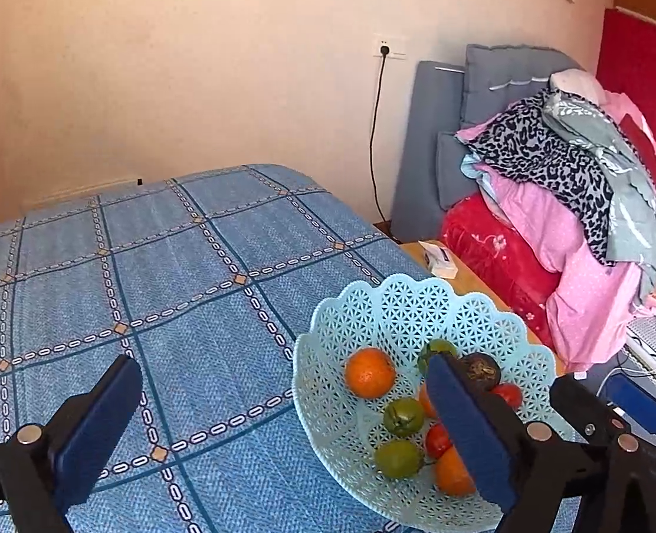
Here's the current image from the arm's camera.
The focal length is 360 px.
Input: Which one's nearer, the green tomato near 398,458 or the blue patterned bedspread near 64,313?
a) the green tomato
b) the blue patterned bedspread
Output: a
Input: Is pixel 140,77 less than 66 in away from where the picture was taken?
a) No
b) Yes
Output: b
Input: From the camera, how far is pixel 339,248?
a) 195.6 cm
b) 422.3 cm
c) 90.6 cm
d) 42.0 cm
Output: d
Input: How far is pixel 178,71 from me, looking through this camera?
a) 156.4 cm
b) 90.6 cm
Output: b
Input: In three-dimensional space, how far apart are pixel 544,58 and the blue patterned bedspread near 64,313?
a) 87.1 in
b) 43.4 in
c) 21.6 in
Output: a
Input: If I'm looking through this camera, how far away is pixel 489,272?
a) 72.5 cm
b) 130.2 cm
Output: b
